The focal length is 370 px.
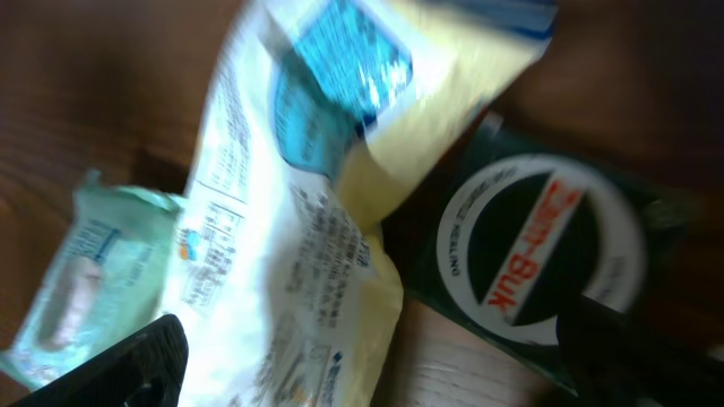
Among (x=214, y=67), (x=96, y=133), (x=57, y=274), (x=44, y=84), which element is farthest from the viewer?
(x=44, y=84)

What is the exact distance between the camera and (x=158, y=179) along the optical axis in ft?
0.692

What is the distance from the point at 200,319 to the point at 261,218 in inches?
1.82

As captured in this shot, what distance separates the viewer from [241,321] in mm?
118

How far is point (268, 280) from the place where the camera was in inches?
4.45

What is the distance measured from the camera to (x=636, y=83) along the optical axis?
0.418 feet

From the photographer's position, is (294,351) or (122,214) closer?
(294,351)

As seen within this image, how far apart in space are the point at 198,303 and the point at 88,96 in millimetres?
204

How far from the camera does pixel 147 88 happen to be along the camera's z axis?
22.7cm

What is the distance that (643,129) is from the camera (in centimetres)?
12.5

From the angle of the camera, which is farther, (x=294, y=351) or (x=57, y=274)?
(x=57, y=274)

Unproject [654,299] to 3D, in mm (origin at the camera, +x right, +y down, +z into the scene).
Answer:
(95, 31, 117)

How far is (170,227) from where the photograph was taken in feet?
0.563

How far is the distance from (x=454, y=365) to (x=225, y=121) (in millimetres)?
123

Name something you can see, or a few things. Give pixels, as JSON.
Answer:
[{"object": "dark green packet", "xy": [526, 254]}]

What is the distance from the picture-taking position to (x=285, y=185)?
0.109 m

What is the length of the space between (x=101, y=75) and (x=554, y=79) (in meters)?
0.276

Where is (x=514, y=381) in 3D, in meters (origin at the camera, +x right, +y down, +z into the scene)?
(0.055, 0.063, 0.128)
